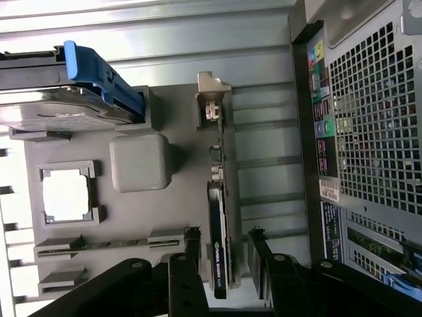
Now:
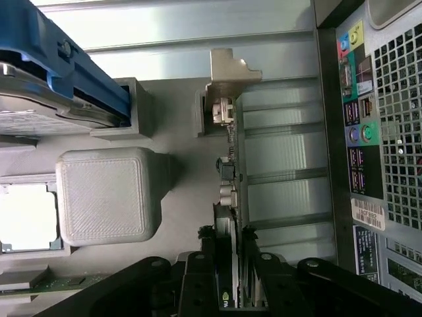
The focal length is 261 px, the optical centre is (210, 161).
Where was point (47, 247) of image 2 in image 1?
[81, 218]
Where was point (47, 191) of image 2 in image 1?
[80, 174]
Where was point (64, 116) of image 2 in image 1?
[102, 116]
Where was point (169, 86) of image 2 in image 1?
[173, 90]
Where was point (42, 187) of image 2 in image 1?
[76, 172]
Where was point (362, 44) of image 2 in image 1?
[323, 58]
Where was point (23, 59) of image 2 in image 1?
[93, 85]
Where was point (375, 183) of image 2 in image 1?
[333, 166]
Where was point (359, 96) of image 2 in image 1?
[322, 98]
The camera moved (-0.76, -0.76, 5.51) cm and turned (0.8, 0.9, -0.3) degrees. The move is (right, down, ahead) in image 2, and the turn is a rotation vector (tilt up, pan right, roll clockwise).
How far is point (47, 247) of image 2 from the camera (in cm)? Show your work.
Match in image 1: (81, 218)
Lens distortion: small
Corrected for the turn = (81, 218) rotated by (-0.8, -0.9, 0.3) degrees = (75, 222)
Parallax in x = 75 - 47 = 28 px
Pixels from centre = 75 - 210 = -135 px
Depth = (focal length * move right - pixels from centre * move ahead) / parallax = (261 * (-0.76) - (-135) * 5.51) / 28 = (-198.36 - (-743.85)) / 28 = 545.49 / 28 = 19.5 cm
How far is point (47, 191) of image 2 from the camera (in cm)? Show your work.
Match in image 1: (80, 174)
Lens distortion: small
Corrected for the turn = (80, 174) rotated by (-0.8, -0.9, 0.3) degrees = (75, 177)
Parallax in x = 75 - 47 = 28 px
Pixels from centre = 75 - 210 = -135 px
Depth = (focal length * move right - pixels from centre * move ahead) / parallax = (261 * (-0.76) - (-135) * 5.51) / 28 = (-198.36 - (-743.85)) / 28 = 545.49 / 28 = 19.5 cm
